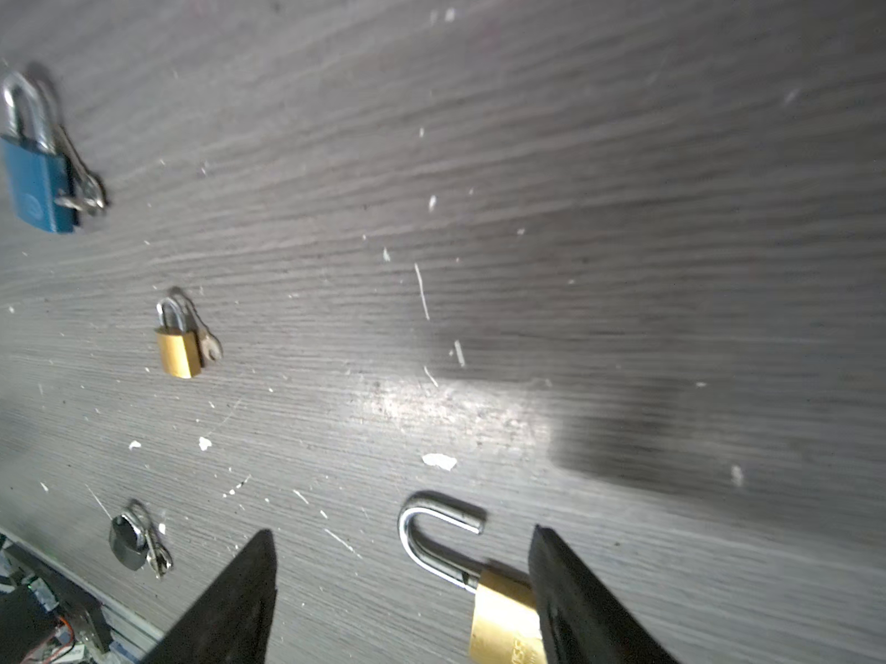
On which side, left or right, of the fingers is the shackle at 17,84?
Left, judging by the image.
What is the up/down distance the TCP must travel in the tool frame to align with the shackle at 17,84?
I'd say 10.8 centimeters up.
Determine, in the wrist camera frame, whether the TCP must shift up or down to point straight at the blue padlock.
In the picture, up.
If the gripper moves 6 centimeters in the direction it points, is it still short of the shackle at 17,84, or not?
Yes.
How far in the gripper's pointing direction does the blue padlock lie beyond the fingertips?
Approx. 12.4 centimeters.
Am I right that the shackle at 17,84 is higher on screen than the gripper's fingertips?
Yes.
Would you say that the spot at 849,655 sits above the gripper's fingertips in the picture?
No.
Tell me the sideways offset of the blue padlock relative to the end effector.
About 16.6 centimeters to the left.
